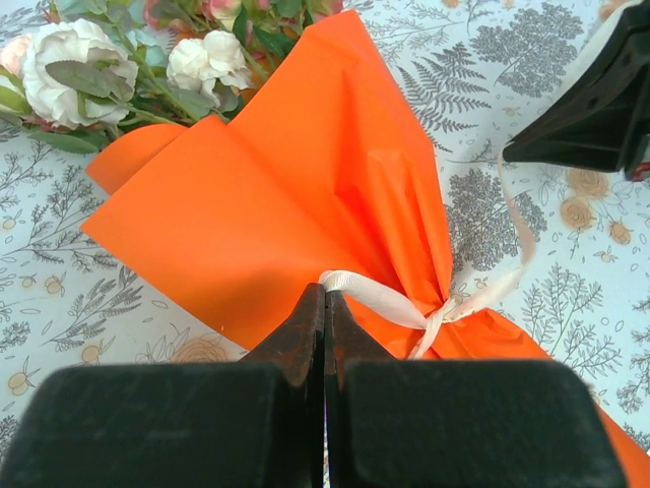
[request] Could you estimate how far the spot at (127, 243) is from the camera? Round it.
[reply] ~0.19m
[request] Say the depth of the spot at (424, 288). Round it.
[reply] ~0.26m
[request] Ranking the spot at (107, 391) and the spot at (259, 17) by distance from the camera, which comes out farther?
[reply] The spot at (259, 17)
